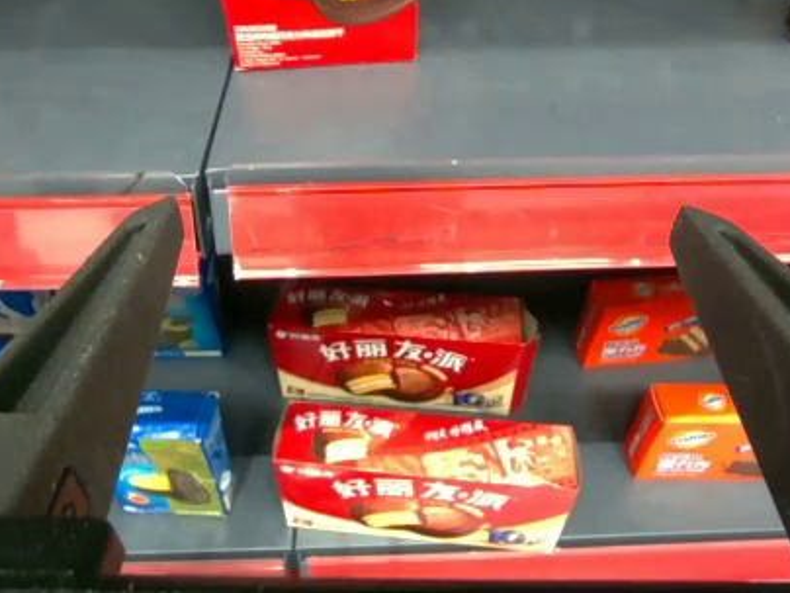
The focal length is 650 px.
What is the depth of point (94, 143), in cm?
27.1
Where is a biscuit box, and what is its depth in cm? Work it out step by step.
Pixel: (452, 478)
Opposite edges: (275, 462), (577, 490)
Apparent size = √((577 − 275)² + (490 − 462)²) = 303 px
Physical size ≈ 21.8 cm
Distance = focal length × physical size ÷ apparent size = 650 × 21.8 ÷ 303 = 46.8 cm
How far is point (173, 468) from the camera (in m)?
0.490
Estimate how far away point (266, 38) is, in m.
0.306
